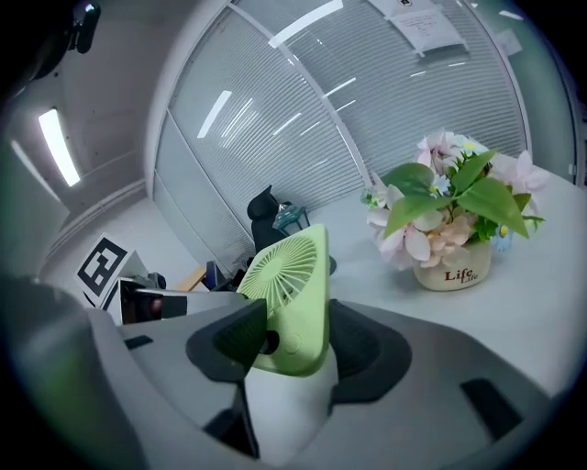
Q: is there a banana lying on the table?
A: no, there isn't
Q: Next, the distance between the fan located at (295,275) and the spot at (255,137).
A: 936 mm
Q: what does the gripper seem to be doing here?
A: holding a small green fan
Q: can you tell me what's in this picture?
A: a gripper holds a light green fan above a white surface, with a pot of pink and white flowers to the right and glass panels with blinds behind.
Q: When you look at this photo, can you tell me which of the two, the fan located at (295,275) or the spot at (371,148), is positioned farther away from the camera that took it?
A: the spot at (371,148)
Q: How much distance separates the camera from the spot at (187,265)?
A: 2394 mm
